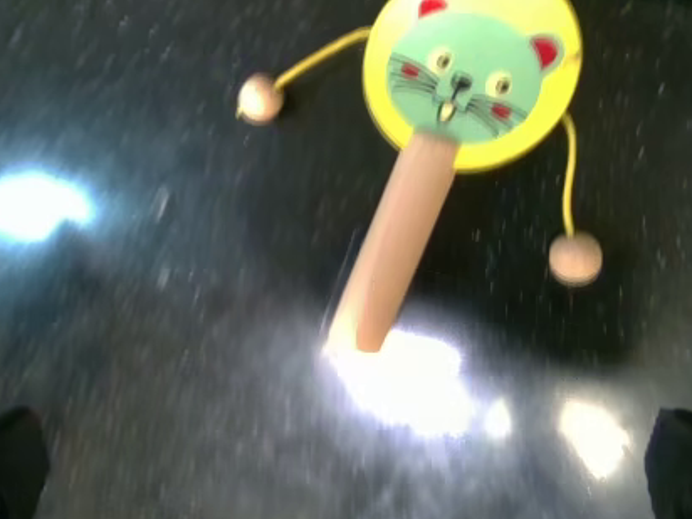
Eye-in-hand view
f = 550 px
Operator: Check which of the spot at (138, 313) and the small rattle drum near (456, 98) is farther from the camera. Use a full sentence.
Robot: Of the spot at (138, 313) and the small rattle drum near (456, 98), the more remote from the camera is the spot at (138, 313).
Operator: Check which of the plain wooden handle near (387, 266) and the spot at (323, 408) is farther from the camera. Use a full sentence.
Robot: Of the plain wooden handle near (387, 266) and the spot at (323, 408), the more remote from the camera is the spot at (323, 408).
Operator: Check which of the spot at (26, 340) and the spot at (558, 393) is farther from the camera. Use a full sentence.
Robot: Of the spot at (26, 340) and the spot at (558, 393), the more remote from the camera is the spot at (26, 340).
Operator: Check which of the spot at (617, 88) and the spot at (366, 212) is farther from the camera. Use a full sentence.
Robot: Of the spot at (617, 88) and the spot at (366, 212), the more remote from the camera is the spot at (366, 212).
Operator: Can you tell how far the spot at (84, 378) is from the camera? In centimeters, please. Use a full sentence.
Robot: From the lens, the spot at (84, 378) is about 19.1 cm away.
